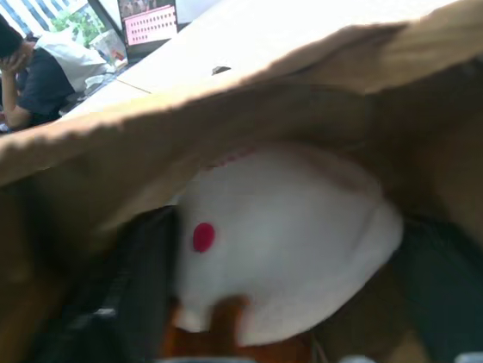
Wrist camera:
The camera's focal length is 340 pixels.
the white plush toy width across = 0.06 m
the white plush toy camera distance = 0.08 m
